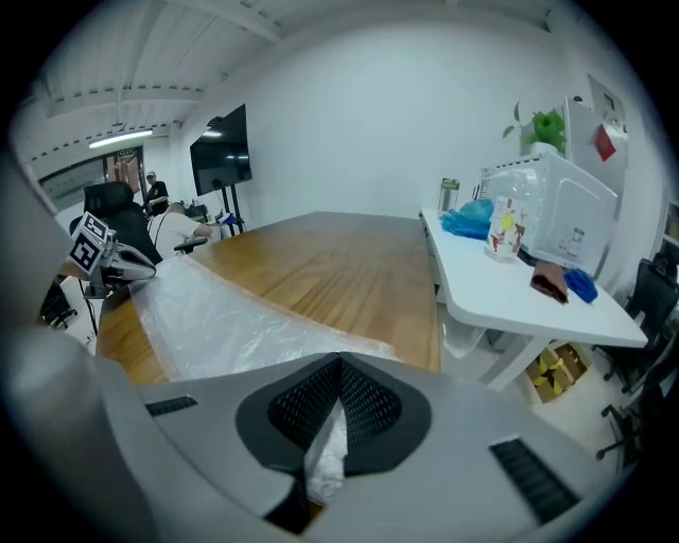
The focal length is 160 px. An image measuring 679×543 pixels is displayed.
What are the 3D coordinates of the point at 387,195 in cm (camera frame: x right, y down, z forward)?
(36.5, -55.7, 110.0)

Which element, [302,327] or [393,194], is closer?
[302,327]

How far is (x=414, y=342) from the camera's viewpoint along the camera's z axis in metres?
0.134

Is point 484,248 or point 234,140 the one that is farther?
point 234,140

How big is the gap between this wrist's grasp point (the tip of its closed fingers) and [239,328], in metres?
0.115

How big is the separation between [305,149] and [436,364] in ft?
5.279

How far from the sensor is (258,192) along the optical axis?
5.296 ft

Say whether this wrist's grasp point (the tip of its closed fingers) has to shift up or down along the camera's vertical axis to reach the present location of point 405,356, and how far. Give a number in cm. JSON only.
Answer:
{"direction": "down", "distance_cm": 2.2}

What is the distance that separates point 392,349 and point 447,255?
0.217m

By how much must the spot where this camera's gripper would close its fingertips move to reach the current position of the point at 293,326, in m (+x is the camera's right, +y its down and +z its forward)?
(-0.041, 0.006, 0.052)

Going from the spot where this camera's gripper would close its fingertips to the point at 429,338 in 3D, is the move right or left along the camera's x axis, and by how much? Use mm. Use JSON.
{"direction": "right", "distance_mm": 94}

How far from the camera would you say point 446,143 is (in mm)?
762

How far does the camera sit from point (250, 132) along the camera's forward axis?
1.291m

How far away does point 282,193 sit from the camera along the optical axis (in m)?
1.487

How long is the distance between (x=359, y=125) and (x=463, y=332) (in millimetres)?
1381

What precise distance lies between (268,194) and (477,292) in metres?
1.895

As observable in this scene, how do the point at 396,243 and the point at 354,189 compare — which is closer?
the point at 396,243

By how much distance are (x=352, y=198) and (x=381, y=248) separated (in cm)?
102.7

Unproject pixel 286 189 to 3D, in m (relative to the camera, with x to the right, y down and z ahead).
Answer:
(-0.514, -0.804, 1.444)

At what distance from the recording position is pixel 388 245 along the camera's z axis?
0.367 m

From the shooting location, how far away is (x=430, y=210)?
0.881m

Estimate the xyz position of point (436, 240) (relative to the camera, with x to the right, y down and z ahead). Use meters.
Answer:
(0.227, -0.070, 0.333)

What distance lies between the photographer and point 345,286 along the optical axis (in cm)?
22.0

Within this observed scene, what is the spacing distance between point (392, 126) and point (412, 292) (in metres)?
1.241

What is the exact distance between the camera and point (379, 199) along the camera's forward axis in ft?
3.748

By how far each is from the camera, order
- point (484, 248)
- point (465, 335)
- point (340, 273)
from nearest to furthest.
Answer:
point (465, 335) → point (340, 273) → point (484, 248)

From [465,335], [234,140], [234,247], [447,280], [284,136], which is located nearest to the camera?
[465,335]
